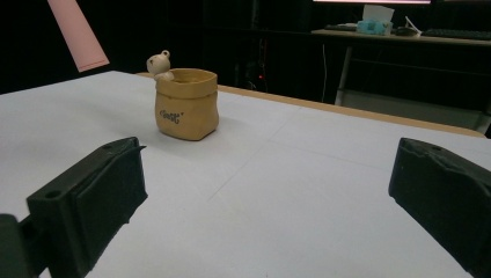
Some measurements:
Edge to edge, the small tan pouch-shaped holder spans 7.6 cm.
